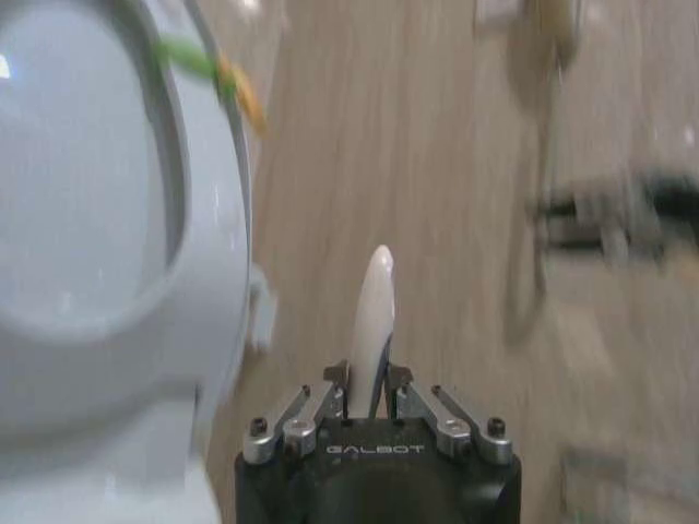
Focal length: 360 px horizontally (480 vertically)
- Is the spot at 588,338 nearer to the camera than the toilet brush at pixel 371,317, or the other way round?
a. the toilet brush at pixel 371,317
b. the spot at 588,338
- a
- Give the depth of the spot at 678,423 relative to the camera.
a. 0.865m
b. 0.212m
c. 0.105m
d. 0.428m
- d
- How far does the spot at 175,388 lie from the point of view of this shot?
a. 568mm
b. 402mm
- b
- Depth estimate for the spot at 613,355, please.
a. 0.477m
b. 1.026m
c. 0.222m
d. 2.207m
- a
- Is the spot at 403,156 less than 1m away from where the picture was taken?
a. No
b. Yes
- b
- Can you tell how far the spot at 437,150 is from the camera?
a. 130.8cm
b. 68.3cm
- b
